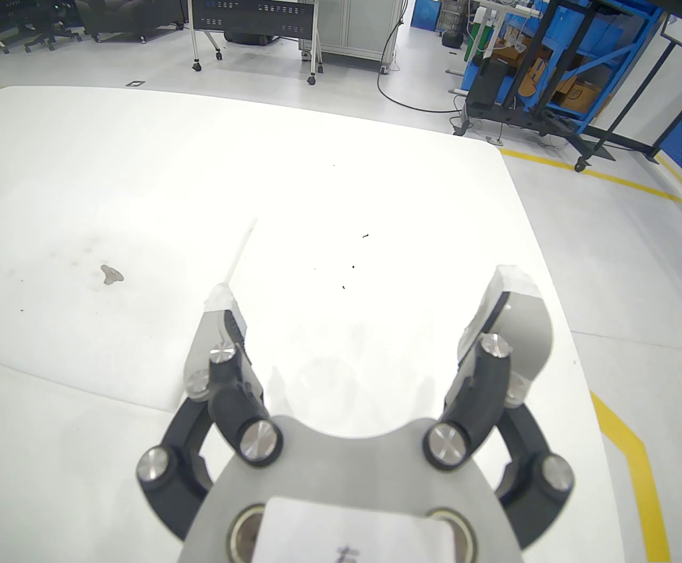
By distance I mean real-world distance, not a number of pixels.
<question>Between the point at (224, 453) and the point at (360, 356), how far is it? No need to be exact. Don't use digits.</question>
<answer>twelve centimetres</answer>
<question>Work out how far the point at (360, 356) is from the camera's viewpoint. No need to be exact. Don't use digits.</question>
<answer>twenty-one centimetres</answer>
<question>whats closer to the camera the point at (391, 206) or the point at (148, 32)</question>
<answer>the point at (391, 206)</answer>
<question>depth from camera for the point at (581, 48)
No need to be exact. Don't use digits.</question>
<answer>one hundred eighty centimetres</answer>
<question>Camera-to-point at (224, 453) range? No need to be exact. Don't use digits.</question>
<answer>sixteen centimetres</answer>
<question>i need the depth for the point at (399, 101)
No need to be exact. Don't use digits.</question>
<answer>two hundred twenty-five centimetres</answer>
